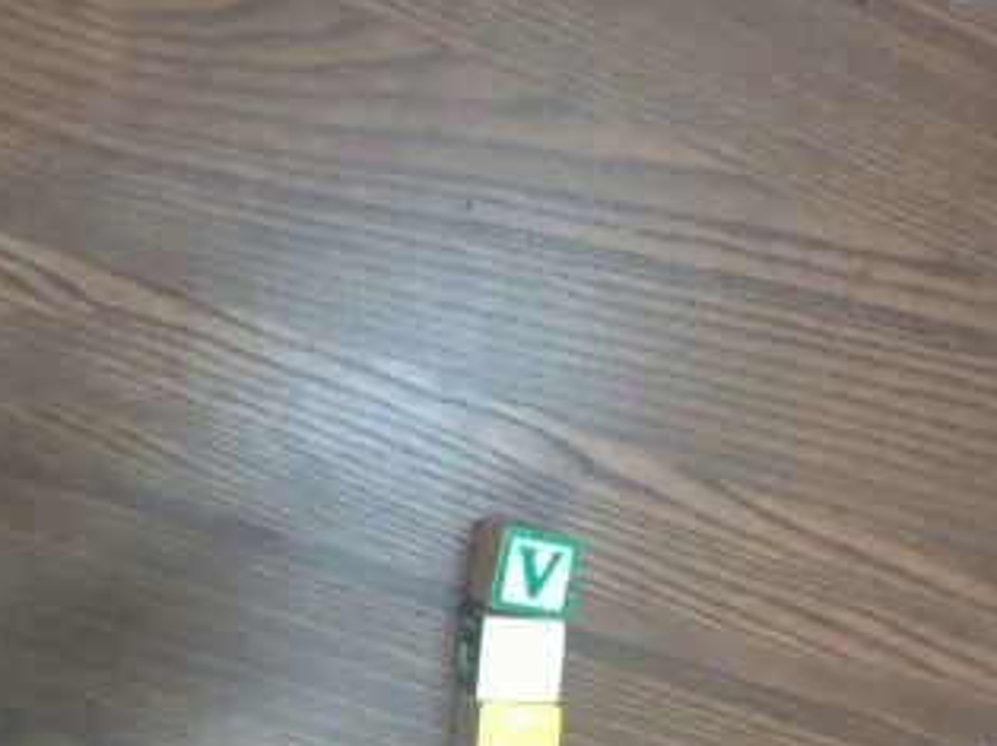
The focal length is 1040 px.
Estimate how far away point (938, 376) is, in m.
0.430
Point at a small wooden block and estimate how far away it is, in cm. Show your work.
Position in the image: (512, 646)
Edge pixels: (463, 652), (564, 663)
Apparent size = √((564 − 463)² + (663 − 652)²) = 102 px
Physical size ≈ 3.6 cm
Distance = focal length × physical size / apparent size = 1040 × 3.6 / 102 = 36.7 cm
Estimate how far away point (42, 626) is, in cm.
36.4
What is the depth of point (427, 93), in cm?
38.8
